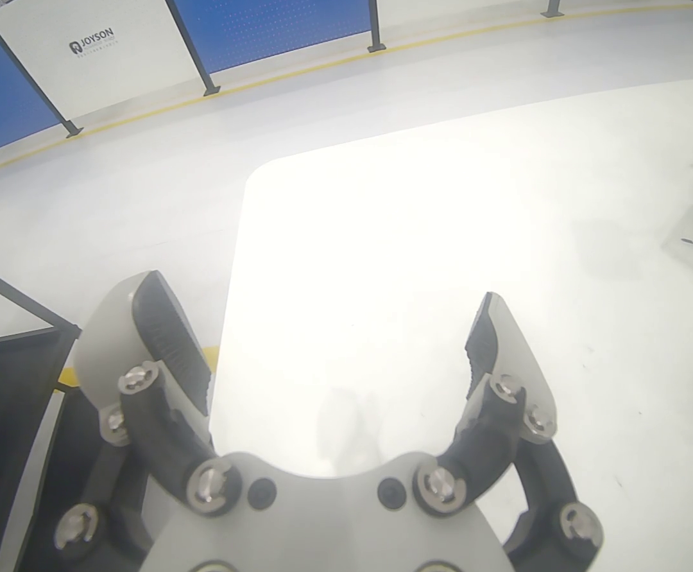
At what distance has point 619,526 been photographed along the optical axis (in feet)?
0.560

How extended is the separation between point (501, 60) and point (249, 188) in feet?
7.840

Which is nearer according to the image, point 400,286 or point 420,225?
point 400,286

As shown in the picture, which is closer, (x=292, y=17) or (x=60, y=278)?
(x=60, y=278)

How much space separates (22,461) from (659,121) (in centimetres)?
120.1

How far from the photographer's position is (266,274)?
0.329 meters

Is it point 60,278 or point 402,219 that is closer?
point 402,219

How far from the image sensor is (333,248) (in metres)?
0.334

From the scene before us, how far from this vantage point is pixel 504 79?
1.847 meters

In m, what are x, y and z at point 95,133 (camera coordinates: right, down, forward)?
(-2.245, -1.366, 2.521)

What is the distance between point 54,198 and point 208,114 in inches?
49.69

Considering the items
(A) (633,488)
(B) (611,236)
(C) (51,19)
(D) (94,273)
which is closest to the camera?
(A) (633,488)

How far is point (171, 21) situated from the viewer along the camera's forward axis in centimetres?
213.6

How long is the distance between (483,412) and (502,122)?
1.491 ft

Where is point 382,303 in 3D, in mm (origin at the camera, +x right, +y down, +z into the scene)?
(33, 16, 284)

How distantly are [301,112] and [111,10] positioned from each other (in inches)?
66.70

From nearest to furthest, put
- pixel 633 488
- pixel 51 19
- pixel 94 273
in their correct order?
pixel 633 488 → pixel 94 273 → pixel 51 19

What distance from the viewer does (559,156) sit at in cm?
35.9

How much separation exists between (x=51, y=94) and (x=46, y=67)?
9.51 inches

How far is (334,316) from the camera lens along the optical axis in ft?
0.934

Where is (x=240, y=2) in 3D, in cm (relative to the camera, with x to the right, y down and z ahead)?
(-78.6, -211.1, 211.5)

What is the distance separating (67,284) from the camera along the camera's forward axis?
144.5 centimetres

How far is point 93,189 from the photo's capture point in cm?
194.9
